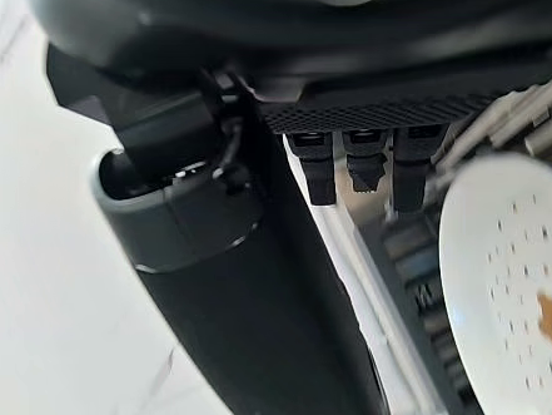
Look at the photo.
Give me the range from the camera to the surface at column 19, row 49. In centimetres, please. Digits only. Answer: 58.3
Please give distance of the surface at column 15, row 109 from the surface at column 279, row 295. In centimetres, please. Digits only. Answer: 64.5
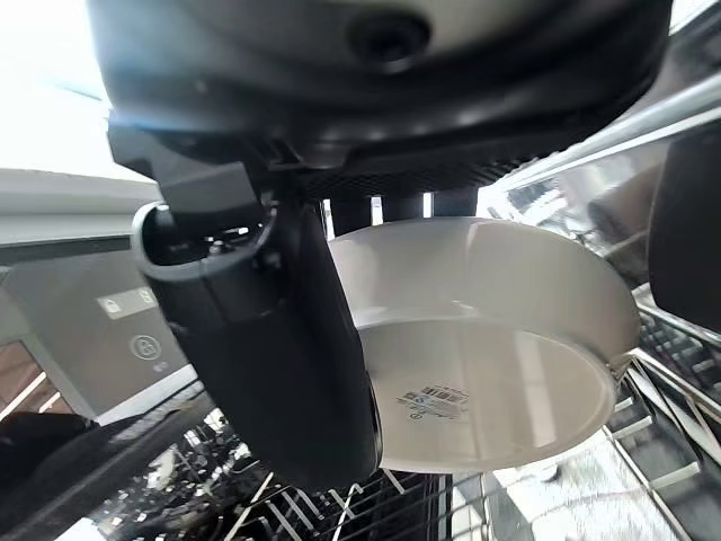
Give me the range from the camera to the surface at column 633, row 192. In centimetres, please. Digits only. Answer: 15.4
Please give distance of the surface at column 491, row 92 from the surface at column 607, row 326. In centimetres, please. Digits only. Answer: 9.1
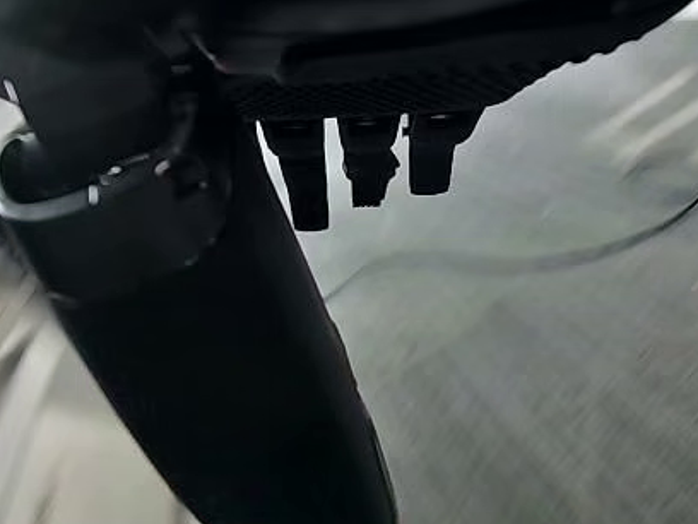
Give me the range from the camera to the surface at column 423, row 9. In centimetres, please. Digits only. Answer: 4.2
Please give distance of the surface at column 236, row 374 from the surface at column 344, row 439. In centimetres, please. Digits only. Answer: 2.3
